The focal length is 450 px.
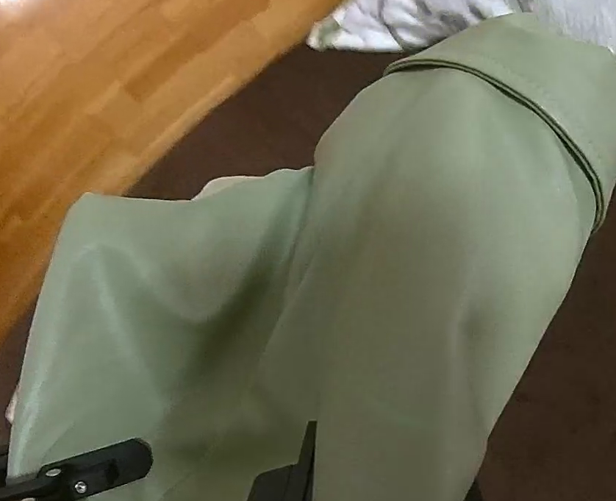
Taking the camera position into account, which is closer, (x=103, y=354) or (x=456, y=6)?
(x=103, y=354)

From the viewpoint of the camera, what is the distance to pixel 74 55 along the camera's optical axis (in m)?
0.541

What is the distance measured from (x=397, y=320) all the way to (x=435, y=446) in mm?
29

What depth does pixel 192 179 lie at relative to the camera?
567mm

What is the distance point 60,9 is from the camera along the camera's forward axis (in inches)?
19.75

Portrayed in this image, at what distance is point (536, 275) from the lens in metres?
0.097

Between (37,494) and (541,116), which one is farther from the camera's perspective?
(37,494)

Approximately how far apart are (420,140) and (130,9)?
0.613 m

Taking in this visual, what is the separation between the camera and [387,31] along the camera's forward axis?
0.536 meters

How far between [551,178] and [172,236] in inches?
6.09

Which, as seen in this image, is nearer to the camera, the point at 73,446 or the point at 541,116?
the point at 541,116

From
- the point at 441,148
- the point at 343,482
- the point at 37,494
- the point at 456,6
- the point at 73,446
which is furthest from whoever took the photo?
the point at 456,6

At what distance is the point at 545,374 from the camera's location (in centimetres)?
23.9

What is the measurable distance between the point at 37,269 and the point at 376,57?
0.585 meters

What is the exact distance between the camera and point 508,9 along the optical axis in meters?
0.383

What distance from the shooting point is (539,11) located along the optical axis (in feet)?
1.146

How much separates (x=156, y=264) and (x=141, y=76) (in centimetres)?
51.4

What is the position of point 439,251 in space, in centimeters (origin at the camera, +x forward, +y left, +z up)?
(9.8, -2.9, 0.0)

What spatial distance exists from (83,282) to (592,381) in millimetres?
279

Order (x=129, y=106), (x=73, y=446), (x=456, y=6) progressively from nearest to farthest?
(x=73, y=446) < (x=456, y=6) < (x=129, y=106)

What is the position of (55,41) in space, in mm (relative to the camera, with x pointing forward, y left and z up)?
(519, 360, 305)

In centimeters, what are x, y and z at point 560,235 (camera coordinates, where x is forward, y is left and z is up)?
(10.1, -6.2, 0.5)

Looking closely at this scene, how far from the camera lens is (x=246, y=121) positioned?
588mm
